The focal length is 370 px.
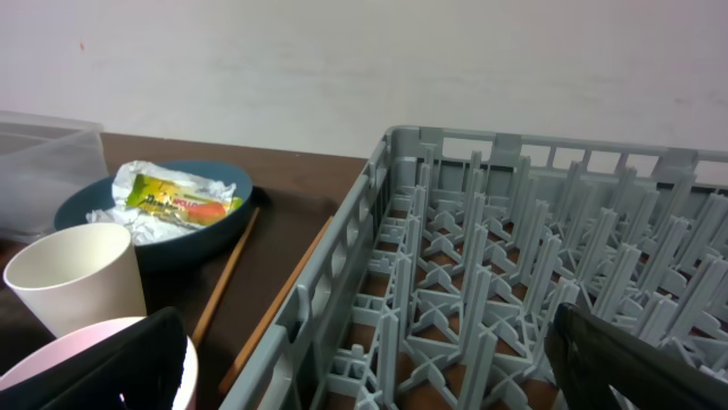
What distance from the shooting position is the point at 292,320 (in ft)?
0.664

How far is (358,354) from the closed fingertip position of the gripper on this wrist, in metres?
0.200

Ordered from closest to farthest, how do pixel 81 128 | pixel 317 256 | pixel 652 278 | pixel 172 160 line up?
pixel 317 256 → pixel 652 278 → pixel 81 128 → pixel 172 160

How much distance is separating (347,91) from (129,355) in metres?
0.556

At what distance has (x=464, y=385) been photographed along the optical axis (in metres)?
0.215

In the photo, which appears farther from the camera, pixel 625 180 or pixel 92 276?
pixel 625 180

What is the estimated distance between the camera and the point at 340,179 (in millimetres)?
558

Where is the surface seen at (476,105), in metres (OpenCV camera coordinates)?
(0.173, -0.147, 0.552)

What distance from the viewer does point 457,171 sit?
0.481m

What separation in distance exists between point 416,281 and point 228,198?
9.69 inches

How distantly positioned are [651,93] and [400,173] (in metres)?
0.358

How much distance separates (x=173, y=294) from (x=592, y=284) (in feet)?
1.269

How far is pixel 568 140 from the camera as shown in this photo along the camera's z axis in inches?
17.19

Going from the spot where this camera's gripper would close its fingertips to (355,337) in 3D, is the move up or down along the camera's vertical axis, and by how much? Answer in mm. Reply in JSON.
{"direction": "down", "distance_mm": 73}

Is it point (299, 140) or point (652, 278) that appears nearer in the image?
point (652, 278)

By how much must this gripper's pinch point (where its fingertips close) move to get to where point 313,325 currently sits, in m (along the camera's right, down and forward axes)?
(-0.029, 0.041, 0.135)

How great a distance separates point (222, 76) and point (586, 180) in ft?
1.866

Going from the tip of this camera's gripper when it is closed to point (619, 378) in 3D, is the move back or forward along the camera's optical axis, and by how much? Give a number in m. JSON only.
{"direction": "back", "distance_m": 0.028}

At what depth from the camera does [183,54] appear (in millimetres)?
626

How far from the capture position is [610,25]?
47.4 cm

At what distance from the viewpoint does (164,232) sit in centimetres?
41.1

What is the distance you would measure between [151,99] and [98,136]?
260 mm

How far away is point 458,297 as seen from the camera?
0.316 meters

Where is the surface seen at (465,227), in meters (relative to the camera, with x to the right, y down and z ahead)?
(0.116, 0.026, 0.408)

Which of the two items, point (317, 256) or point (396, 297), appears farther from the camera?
point (396, 297)

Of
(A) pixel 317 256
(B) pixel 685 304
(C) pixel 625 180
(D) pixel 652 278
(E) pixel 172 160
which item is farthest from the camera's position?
(E) pixel 172 160

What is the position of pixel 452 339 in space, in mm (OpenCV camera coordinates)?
(71, 106, 286)
